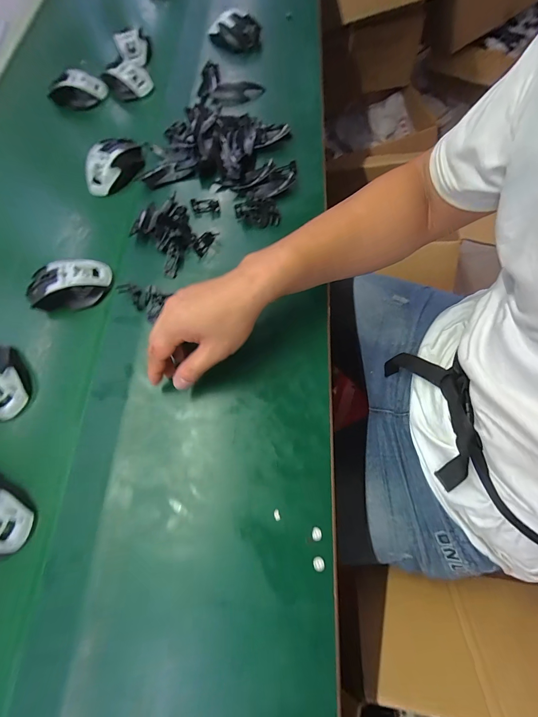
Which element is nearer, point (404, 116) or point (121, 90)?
point (121, 90)

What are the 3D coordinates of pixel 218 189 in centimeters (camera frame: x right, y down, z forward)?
(-8.1, -27.1, 49.7)

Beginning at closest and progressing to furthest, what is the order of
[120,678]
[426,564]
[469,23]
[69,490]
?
1. [120,678]
2. [69,490]
3. [426,564]
4. [469,23]

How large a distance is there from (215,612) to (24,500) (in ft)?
0.789

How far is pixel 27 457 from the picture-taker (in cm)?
36.4

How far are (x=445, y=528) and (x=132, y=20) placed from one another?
4.413ft

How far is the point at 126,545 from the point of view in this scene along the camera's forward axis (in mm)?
326

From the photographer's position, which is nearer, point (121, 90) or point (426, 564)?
point (426, 564)

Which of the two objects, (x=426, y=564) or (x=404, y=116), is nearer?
(x=426, y=564)

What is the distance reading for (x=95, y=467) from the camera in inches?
14.09

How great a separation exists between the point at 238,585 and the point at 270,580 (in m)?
0.033

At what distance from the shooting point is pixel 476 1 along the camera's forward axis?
1.049 meters

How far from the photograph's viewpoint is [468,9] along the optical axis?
41.75 inches

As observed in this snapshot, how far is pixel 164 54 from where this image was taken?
2.131ft

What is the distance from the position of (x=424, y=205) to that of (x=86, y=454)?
47.4cm

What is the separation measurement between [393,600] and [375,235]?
50.5cm

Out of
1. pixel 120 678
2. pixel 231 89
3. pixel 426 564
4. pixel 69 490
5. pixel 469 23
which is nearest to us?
pixel 120 678

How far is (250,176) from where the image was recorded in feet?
1.619

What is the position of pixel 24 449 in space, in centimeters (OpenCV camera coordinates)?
(-28.9, 10.8, 36.7)

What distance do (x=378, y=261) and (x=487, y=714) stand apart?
528mm

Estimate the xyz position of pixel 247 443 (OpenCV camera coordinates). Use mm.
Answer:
(-24, 98, 356)

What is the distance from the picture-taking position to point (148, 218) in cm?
47.7

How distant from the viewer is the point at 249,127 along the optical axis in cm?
51.7
